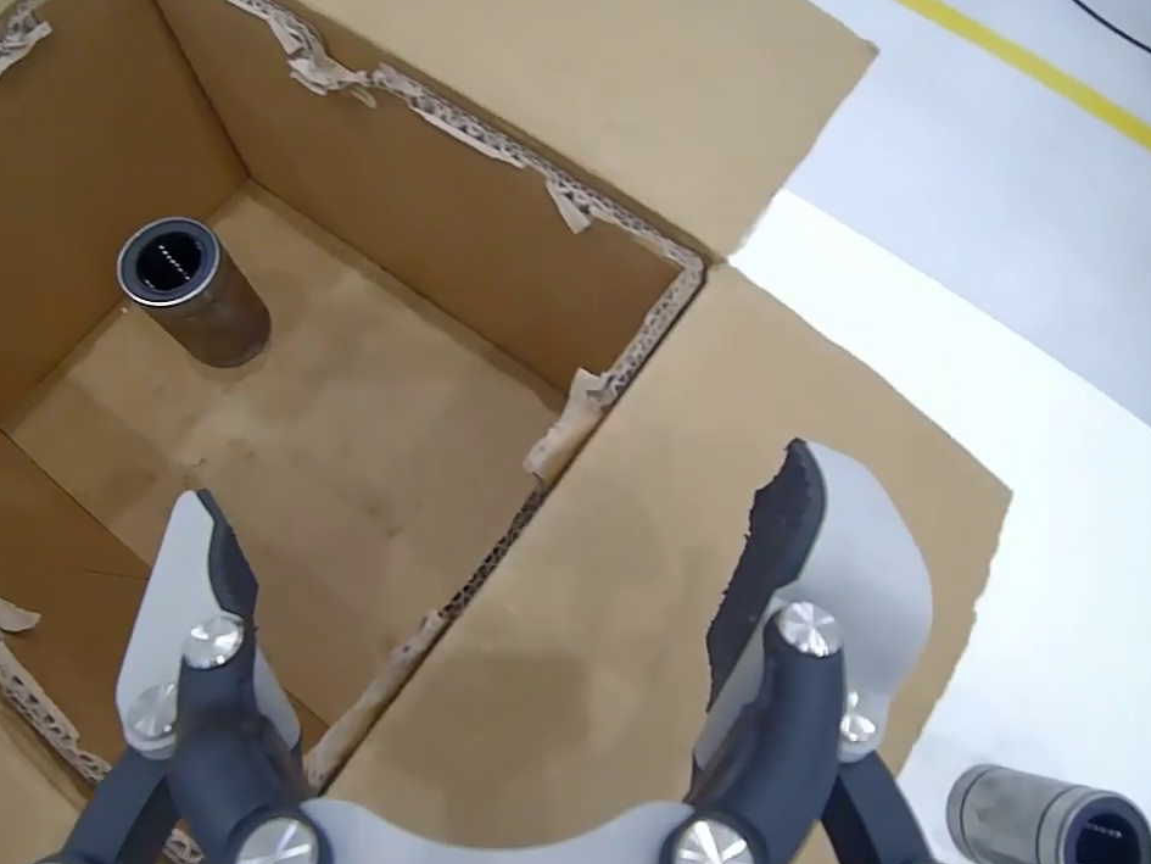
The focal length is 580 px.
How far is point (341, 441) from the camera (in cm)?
32.7
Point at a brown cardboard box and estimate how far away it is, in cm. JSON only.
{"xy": [398, 65], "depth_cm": 20.8}
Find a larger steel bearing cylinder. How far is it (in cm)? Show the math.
Pixel: (177, 271)
Edges: (163, 327), (231, 259)
Apparent size = √((231 − 163)² + (327 − 259)²) = 96 px
True size ≈ 4.7 cm
Distance = focal length × true size / apparent size = 580 × 4.7 / 96 = 28.4 cm
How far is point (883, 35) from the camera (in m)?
1.300
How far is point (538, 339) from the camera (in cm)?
30.1
